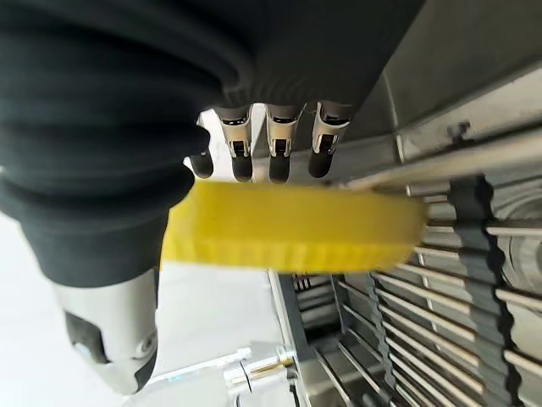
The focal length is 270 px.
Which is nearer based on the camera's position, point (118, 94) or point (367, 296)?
point (118, 94)

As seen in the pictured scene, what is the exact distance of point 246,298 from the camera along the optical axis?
0.540 meters

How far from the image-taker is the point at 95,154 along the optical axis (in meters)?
0.046

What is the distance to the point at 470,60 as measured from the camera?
13.7 centimetres

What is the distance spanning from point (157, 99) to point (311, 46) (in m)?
0.040

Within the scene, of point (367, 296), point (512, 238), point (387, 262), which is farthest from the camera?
point (367, 296)

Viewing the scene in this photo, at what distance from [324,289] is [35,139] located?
0.370 metres

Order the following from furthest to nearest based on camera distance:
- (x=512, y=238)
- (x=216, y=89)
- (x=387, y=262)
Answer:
(x=387, y=262)
(x=512, y=238)
(x=216, y=89)

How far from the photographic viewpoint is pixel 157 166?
0.055 m

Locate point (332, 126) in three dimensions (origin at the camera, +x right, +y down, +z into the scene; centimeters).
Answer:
(3.6, -4.4, 12.7)

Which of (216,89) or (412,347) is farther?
(412,347)

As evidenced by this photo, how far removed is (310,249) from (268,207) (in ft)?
0.126

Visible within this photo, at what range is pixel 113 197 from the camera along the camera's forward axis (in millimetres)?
53

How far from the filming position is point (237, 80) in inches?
2.56

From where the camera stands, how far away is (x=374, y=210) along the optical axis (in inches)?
6.54

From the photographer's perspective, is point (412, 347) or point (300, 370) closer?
point (412, 347)

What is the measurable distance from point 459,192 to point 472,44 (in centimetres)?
7.4

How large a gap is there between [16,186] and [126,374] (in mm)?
62

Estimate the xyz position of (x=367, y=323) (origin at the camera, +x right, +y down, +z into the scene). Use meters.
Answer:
(0.129, 0.124, 0.313)

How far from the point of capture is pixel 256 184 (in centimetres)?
17.1

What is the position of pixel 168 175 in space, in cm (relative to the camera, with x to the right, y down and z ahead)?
(-2.0, -1.0, 6.1)

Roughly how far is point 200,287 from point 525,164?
1.652ft

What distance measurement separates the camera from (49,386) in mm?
474
